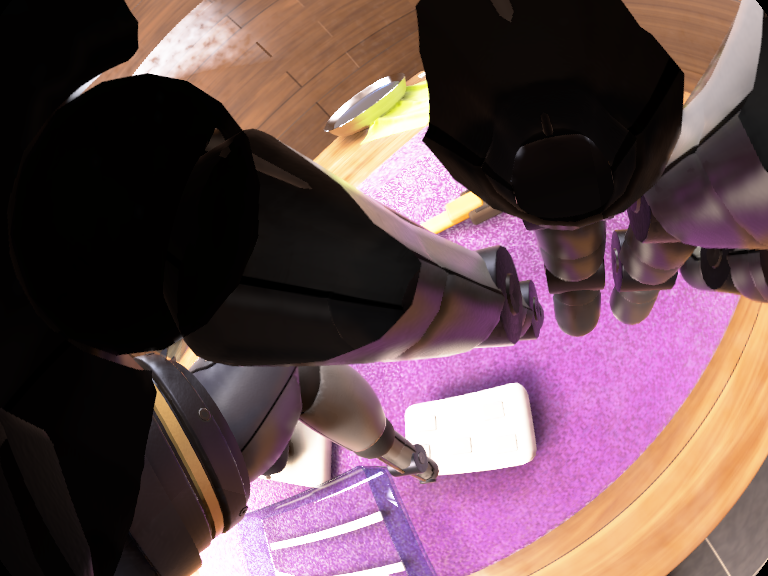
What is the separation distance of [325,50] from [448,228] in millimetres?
1493

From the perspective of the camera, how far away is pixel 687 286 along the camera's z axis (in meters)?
0.181

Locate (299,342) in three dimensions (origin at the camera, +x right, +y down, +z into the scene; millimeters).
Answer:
(-8, 5, 27)

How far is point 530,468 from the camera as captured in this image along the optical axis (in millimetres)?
212

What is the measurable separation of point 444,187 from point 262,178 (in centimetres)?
52.5

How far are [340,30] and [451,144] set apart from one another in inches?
72.04

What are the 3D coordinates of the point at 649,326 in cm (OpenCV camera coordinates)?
(27.4, 4.0, 20.0)

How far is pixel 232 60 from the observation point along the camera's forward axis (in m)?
1.003

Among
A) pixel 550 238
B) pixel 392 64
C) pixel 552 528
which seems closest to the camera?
pixel 550 238

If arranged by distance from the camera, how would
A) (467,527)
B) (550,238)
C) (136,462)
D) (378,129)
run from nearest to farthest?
(136,462) < (550,238) < (467,527) < (378,129)

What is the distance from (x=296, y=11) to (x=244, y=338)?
1831mm

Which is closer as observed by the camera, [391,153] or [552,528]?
[552,528]

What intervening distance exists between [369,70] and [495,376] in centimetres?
174.6

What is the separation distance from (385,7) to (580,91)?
1.971m

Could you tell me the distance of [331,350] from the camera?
28mm

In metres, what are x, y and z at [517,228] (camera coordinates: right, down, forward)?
(0.187, -0.083, 0.362)

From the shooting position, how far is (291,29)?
102.2 cm

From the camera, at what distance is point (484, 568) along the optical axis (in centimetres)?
17.8

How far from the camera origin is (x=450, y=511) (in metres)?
0.229

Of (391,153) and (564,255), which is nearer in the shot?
(564,255)

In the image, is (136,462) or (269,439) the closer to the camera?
(136,462)

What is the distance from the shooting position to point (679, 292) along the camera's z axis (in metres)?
0.186

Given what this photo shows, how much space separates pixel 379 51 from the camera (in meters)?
1.275
